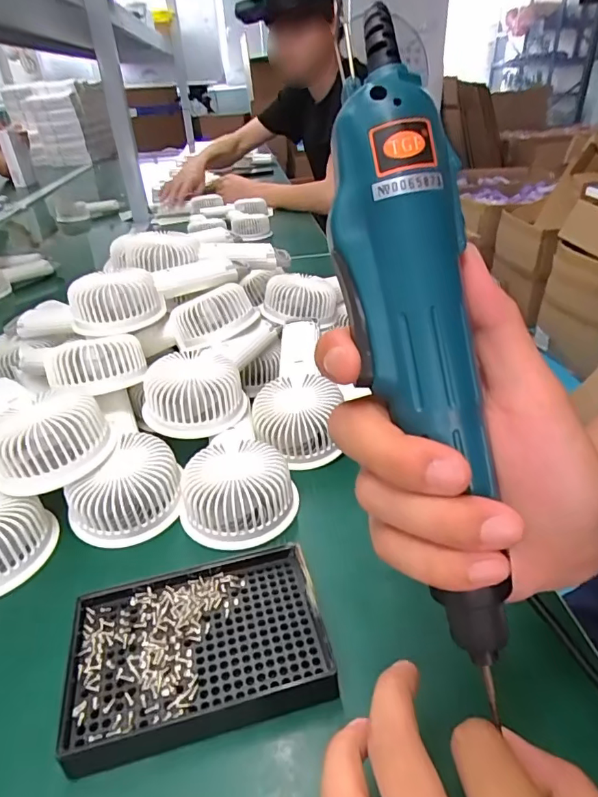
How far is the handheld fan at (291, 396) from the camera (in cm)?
45.6
